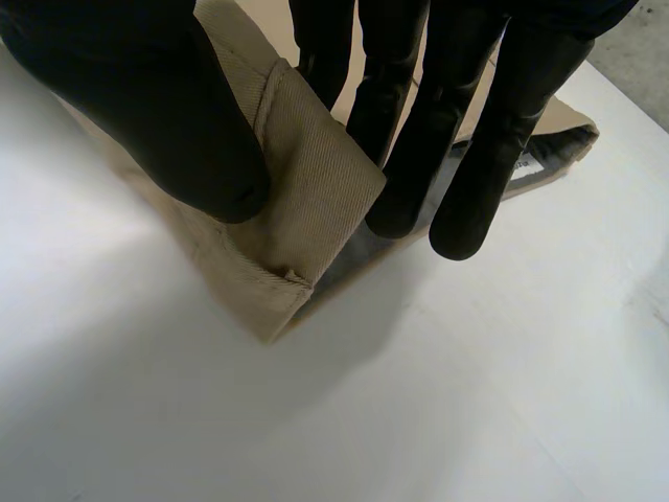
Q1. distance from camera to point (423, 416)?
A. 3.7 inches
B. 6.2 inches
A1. B. 6.2 inches

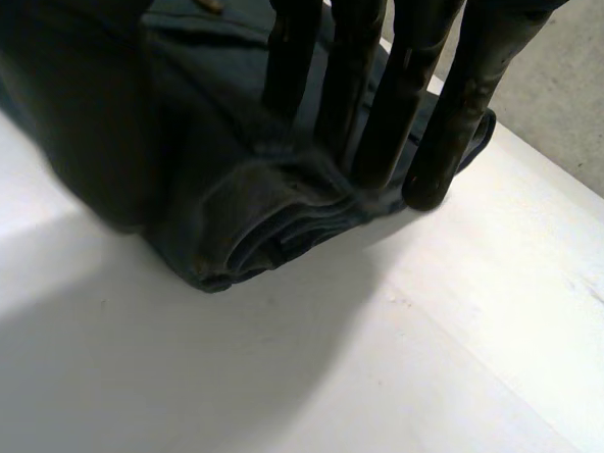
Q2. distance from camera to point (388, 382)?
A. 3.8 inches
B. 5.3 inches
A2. B. 5.3 inches

